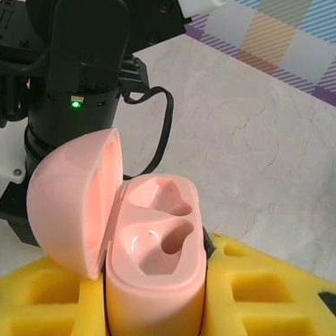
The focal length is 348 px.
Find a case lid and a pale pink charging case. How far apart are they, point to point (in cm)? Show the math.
Case lid: pixel (75, 208), depth: about 6.2 cm
Pale pink charging case: pixel (154, 261), depth: about 7.3 cm
Offset in the image plane: about 2.0 cm
Depth offset = 7.3 - 6.2 = 1.1 cm
Total distance = sqrt(offset in the image plane^2 + depth offset^2) = sqrt(2.0^2 + 1.1^2) = 2.3 cm
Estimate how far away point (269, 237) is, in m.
0.392
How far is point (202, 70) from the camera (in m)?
0.617
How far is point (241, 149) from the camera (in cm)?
48.9
